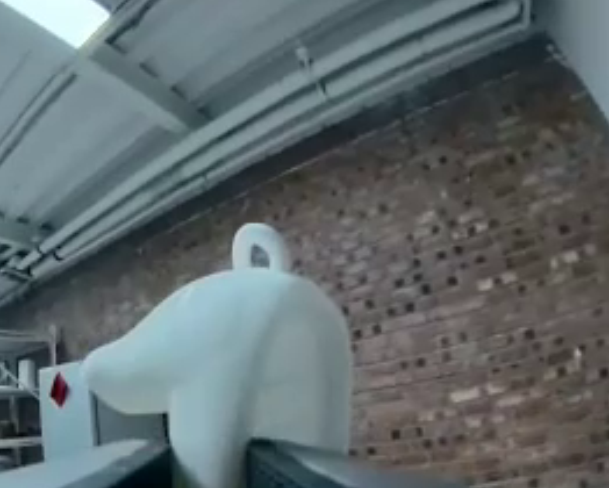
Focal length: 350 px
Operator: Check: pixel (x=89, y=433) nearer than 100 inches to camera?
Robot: yep
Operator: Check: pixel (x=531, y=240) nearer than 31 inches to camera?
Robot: nope
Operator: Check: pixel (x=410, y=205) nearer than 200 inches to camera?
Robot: yep
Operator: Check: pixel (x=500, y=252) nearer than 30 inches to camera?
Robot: nope
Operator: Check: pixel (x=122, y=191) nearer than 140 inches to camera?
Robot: yep
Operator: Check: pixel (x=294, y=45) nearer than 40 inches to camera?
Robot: nope
